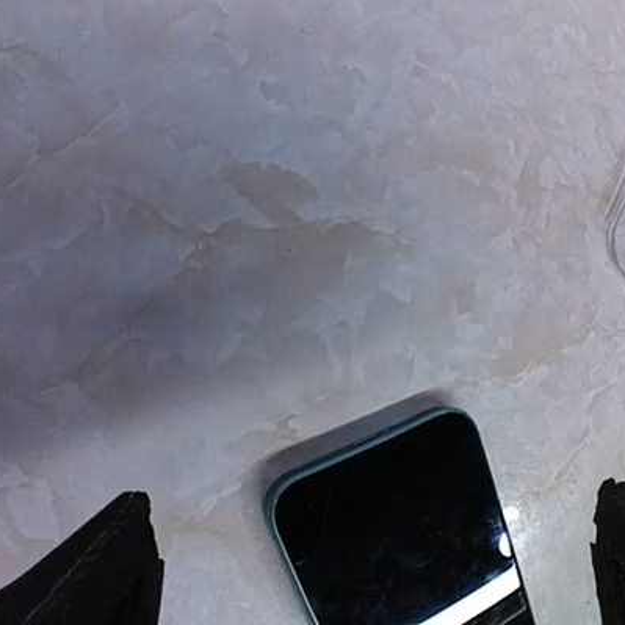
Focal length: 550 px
### Which way is the phone from the fingertips, left or right, and how far? No need to be exact.
5 mm right.

### In the direction the gripper is pointing, how far off is the phone? No need to be exact.
Around 36 mm.

